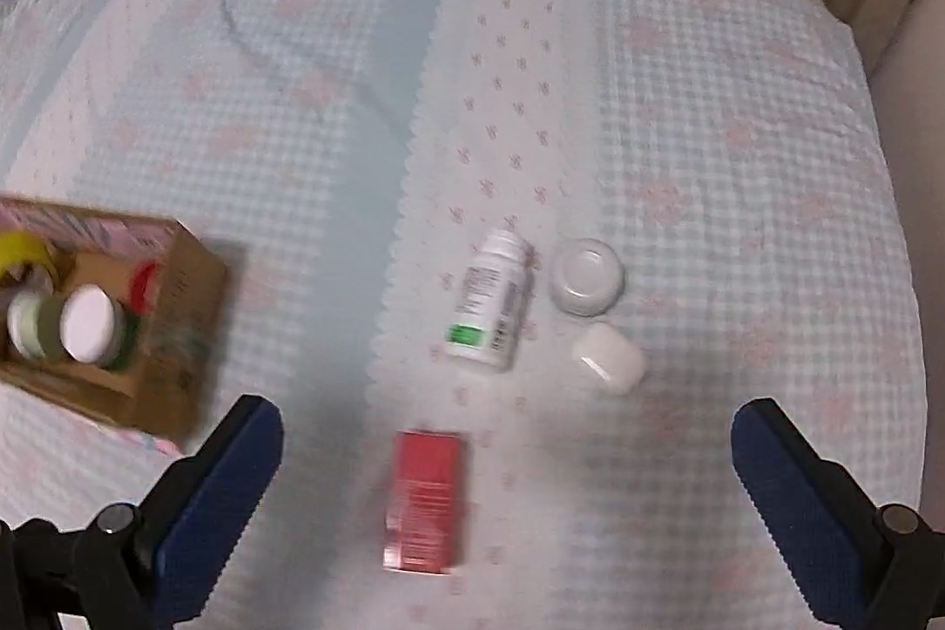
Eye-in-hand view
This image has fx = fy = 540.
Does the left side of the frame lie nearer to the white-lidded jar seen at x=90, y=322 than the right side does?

yes

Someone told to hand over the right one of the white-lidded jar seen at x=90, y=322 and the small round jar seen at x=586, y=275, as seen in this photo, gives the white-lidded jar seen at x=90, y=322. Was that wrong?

yes

